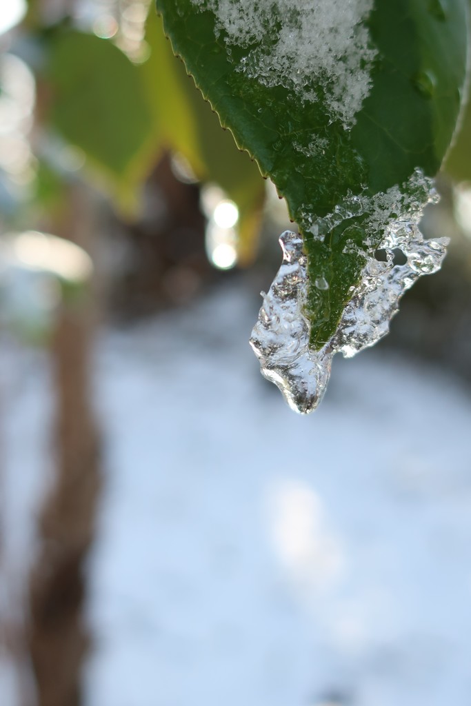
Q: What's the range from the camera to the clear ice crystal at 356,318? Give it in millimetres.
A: approx. 128 millimetres
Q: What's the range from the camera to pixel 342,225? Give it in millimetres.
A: approx. 112 millimetres
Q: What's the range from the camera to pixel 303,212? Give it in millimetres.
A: approx. 113 millimetres
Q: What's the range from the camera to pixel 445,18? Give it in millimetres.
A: approx. 123 millimetres
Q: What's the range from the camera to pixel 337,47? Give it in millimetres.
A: approx. 116 millimetres
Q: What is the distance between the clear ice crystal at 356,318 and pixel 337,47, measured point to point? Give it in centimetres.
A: approx. 3.2 centimetres
